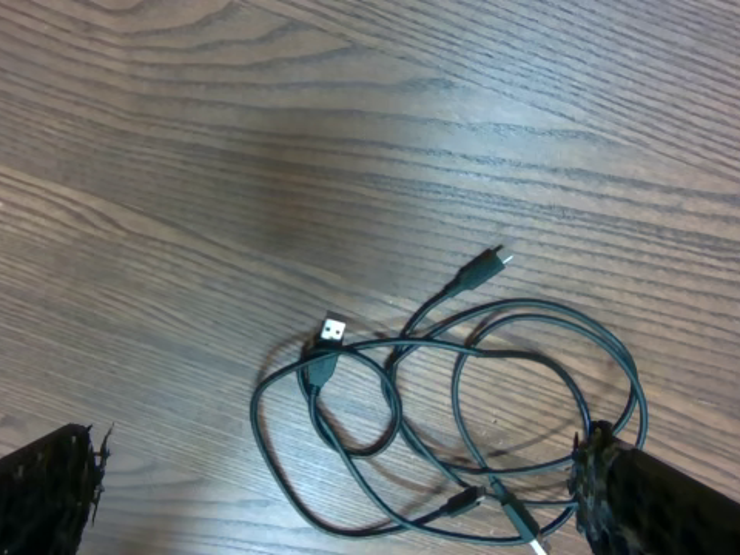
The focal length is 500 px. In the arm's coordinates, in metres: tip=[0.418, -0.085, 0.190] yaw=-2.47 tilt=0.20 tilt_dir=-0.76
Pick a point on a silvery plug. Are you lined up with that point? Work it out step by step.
Silvery plug: at (332, 330)
Going straight down, the gripper lands at: (351, 250)
Gap right in the picture ≈ -0.011 m
Gap up in the picture ≈ -0.048 m
Picture right, in the arm's axes = (cos(yaw), sin(yaw)) = (cos(-2.47), sin(-2.47)) = (-0.783, -0.622)
Picture up, in the arm's axes = (-sin(yaw), cos(yaw)) = (0.622, -0.783)
Move = gap right × picture right + gap up × picture up = -0.011 × (-0.783, -0.622) + (-0.048) × (0.622, -0.783) = (-0.021, 0.044) m
Goal = tip + move = (0.418, -0.085) + (-0.021, 0.044) = (0.397, -0.041) m
Distance to move = √((-0.021)² + 0.044²) = 0.049 m
Lined up (within 0.02 m)? 0.049 ≥ 0.02, so no
